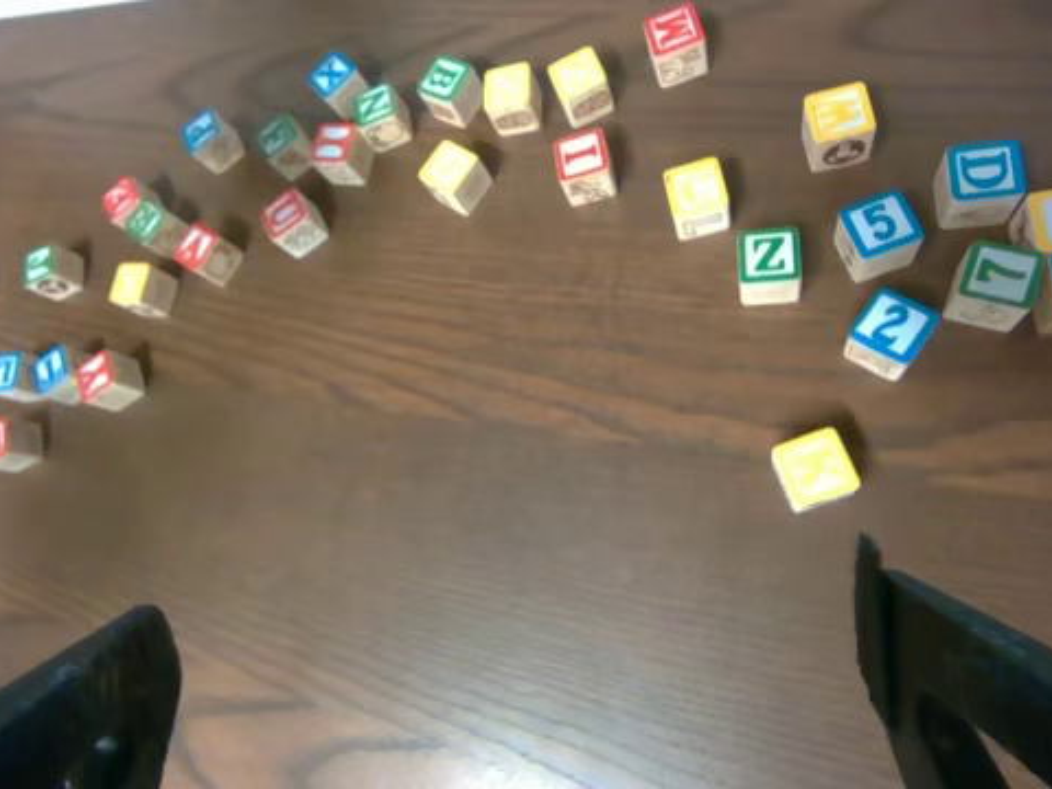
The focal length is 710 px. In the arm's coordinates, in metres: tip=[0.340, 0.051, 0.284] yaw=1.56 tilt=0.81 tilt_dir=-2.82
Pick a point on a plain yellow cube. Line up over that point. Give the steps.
Plain yellow cube: at (818, 474)
Spot straight below the gripper: (687, 638)
Error right in the picture ≈ 0.068 m
Error up in the picture ≈ 0.073 m
Picture right, in the arm's axes = (cos(yaw), sin(yaw)) = (cos(1.56), sin(1.56)) = (0.011, 1.000)
Picture up, in the arm's axes = (-sin(yaw), cos(yaw)) = (-1.000, 0.011)
Move = error right × picture right + error up × picture up = 0.068 × (0.011, 1.000) + 0.073 × (-1.000, 0.011) = (-0.072, 0.069) m
Target = tip + move = (0.340, 0.051) + (-0.072, 0.069) = (0.268, 0.120) m
Distance to move = √((-0.072)² + 0.069²) = 0.100 m
Lined up before moving (within 0.02 m)? 0.100 ≥ 0.02, so no
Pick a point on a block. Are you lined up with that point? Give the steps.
Block: at (895, 325)
Spot straight below the gripper: (687, 638)
Error right in the picture ≈ 0.110 m
Error up in the picture ≈ 0.141 m
Picture right, in the arm's axes = (cos(yaw), sin(yaw)) = (cos(1.56), sin(1.56)) = (0.011, 1.000)
Picture up, in the arm's axes = (-sin(yaw), cos(yaw)) = (-1.000, 0.011)
Move = error right × picture right + error up × picture up = 0.110 × (0.011, 1.000) + 0.141 × (-1.000, 0.011) = (-0.140, 0.112) m
Target = tip + move = (0.340, 0.051) + (-0.140, 0.112) = (0.200, 0.163) m
Distance to move = √((-0.140)² + 0.112²) = 0.179 m
Lined up (within 0.02 m)? 0.179 ≥ 0.02, so no
